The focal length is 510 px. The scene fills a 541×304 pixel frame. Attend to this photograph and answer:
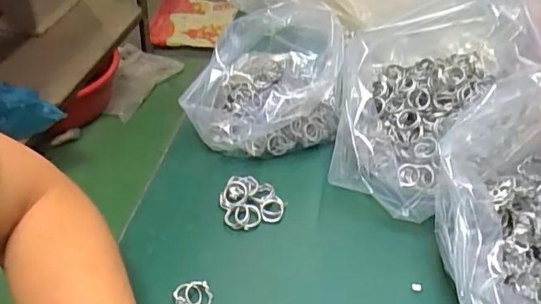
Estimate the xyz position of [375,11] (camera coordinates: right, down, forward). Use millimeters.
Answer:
(144, -193, 710)

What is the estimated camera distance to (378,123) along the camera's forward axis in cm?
49.4

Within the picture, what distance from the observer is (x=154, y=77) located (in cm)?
179.9

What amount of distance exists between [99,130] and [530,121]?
1322mm

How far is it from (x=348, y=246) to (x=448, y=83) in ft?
0.587

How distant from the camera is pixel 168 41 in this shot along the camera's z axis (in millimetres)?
1818

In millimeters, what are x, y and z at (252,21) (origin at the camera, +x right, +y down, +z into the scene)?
(-17, -123, 485)

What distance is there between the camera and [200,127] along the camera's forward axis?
18.96 inches

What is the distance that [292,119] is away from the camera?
0.477 metres

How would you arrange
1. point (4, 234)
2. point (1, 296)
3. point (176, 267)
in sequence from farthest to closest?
1. point (1, 296)
2. point (176, 267)
3. point (4, 234)

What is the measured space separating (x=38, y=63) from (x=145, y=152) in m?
0.390

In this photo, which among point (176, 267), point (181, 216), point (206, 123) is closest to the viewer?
point (176, 267)

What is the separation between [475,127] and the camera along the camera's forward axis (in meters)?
0.385

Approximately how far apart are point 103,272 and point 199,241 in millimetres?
112

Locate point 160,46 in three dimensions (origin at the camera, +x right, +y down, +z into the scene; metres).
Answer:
(-0.392, -0.376, 1.817)

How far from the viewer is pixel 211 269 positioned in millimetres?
393

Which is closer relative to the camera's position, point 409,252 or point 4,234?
point 4,234

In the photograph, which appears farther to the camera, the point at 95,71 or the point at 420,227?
the point at 95,71

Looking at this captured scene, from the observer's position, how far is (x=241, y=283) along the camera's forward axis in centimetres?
39.2

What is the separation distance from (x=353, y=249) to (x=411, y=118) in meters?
0.139

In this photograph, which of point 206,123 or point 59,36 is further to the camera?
point 59,36

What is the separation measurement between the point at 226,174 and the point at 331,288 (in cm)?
14.3

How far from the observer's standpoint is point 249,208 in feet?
1.451
